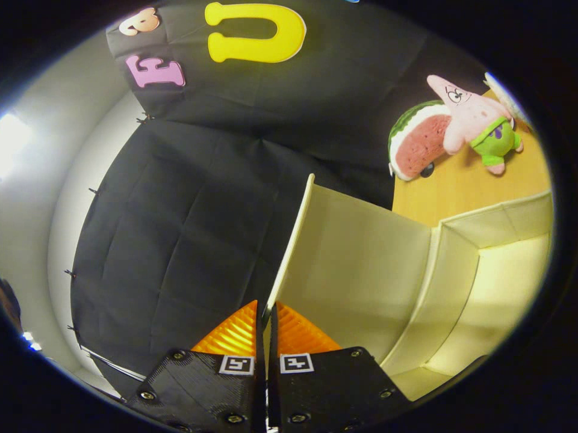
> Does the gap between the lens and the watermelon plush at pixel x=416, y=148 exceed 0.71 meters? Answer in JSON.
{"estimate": false}
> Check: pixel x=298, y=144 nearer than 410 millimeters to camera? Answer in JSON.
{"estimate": false}
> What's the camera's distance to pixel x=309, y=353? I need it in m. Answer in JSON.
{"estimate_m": 0.073}
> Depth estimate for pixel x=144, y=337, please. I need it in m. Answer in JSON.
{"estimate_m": 0.572}
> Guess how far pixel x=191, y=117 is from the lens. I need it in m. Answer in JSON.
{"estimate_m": 0.885}
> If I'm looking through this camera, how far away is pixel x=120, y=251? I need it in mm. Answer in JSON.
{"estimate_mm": 677}
